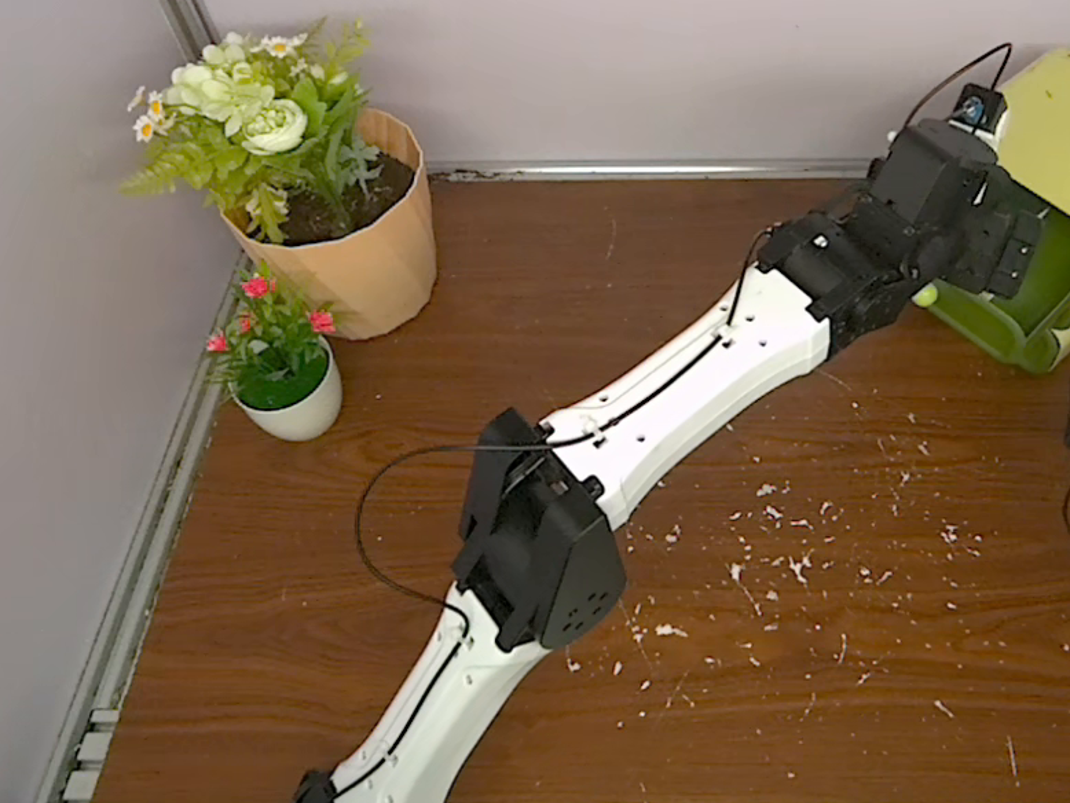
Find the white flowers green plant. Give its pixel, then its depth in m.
(274, 128), 0.844 m
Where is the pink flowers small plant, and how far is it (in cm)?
(274, 352), 95.4 cm
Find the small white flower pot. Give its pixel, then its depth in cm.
(308, 415), 94.9 cm
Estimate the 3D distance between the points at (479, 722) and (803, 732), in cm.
31.3
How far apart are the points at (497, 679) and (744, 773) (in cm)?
30.1
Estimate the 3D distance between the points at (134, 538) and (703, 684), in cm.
59.1
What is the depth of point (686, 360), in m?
0.583
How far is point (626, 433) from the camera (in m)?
0.559
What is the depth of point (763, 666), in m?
0.856
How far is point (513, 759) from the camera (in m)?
0.817
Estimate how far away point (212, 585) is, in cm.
92.0
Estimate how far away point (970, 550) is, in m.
0.922
